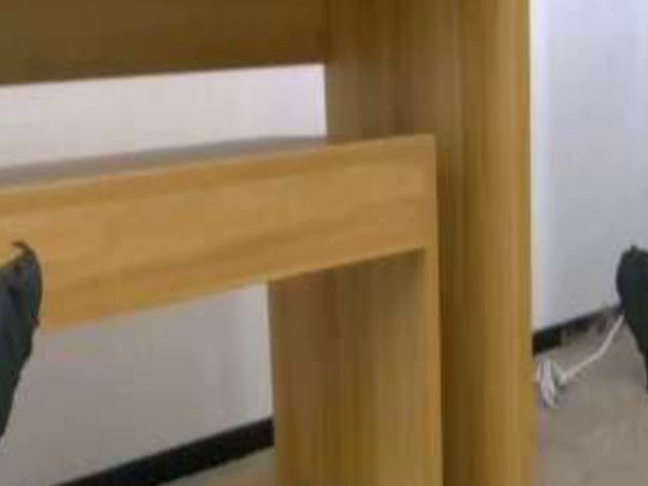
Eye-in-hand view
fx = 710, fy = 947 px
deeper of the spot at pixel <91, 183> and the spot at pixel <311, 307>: The spot at pixel <311, 307>
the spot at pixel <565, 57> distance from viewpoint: 1765 millimeters
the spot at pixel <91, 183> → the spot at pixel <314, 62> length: 510 millimeters
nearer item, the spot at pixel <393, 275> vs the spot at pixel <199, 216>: The spot at pixel <199, 216>
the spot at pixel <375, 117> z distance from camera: 956 millimeters
